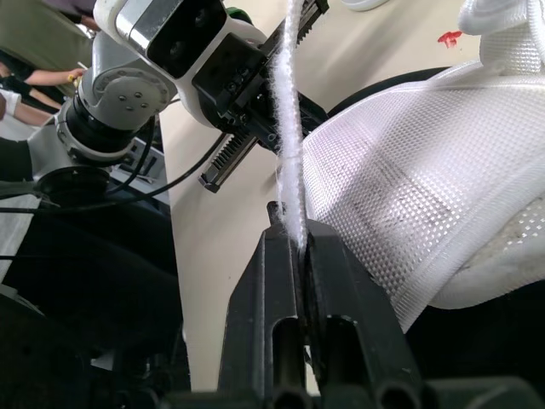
Camera-wise, point (258, 210) or point (293, 246), which is closer? Answer in JSON.
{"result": "point (293, 246)"}

Which has the lower depth value, point (493, 89) or point (445, 54)? Answer in JSON.
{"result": "point (493, 89)"}

Estimate the distance from the camera to point (404, 233). Use centimetres. Answer in JSON.
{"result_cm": 8.8}

Estimate depth: point (372, 174). Use centimetres. Answer in JSON.
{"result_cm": 10.9}

How far away does point (492, 68) sit from the point where this was shot? Use centimetres. Answer in JSON.
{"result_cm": 10.5}

Point (258, 210) is how far from point (293, 246)? Use centimetres. Answer in JSON.
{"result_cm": 15.5}

